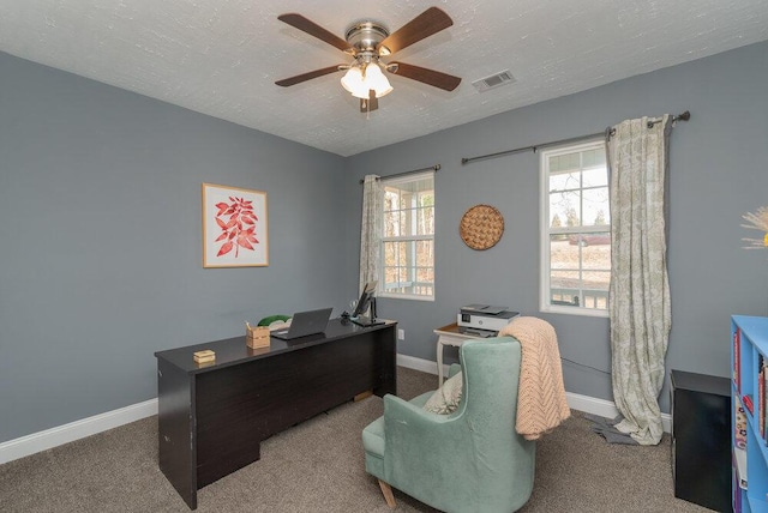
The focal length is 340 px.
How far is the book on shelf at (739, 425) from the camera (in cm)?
172.1
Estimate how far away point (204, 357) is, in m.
1.943
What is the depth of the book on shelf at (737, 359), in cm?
172.7
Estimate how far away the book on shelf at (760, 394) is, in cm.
134.9
